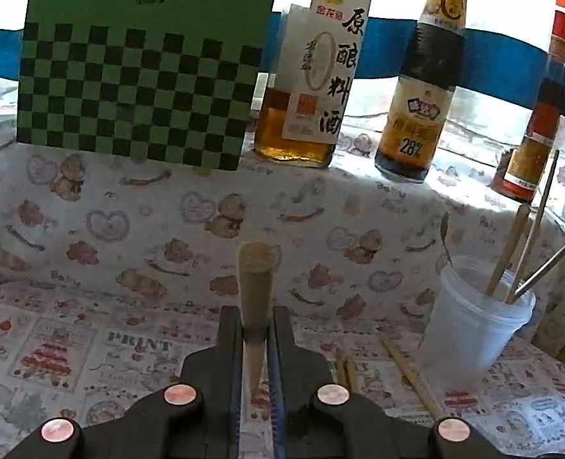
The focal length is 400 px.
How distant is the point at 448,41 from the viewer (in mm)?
330

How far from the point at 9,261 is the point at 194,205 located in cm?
18.4

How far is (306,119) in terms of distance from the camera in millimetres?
319

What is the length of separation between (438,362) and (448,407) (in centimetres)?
4.4

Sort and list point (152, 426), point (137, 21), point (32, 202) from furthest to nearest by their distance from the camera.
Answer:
point (32, 202) → point (137, 21) → point (152, 426)

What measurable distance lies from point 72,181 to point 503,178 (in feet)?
1.569

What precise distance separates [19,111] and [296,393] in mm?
276

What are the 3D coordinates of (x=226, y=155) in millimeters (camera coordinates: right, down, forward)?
(-41, -54, 283)

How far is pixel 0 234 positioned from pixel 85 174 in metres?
0.105

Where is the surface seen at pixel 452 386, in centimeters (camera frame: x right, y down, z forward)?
(16.2, 14.8, 32.9)

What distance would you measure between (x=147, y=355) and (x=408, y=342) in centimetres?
26.4

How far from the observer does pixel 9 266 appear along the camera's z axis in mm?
299

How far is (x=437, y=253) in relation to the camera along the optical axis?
15.36 inches

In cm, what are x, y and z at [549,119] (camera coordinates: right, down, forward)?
(33.7, -13.2, 39.8)

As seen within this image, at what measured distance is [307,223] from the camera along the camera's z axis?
1.126 ft

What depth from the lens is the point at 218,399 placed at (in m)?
0.078

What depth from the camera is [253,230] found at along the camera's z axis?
1.089 ft

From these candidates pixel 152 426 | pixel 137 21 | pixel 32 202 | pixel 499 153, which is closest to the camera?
pixel 152 426

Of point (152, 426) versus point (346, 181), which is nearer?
point (152, 426)

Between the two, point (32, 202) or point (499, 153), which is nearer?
point (32, 202)

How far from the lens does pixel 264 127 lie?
325 mm

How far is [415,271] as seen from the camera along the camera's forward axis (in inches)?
15.44

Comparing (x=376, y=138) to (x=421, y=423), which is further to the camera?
(x=376, y=138)
